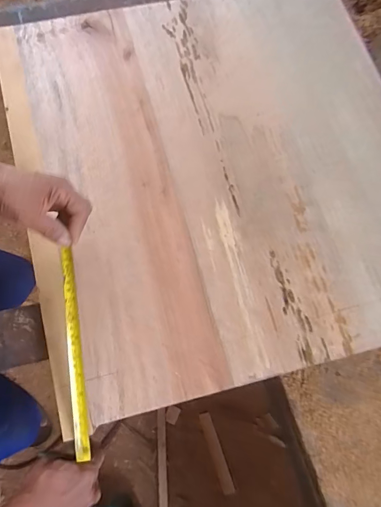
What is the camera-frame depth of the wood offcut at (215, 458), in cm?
106.0
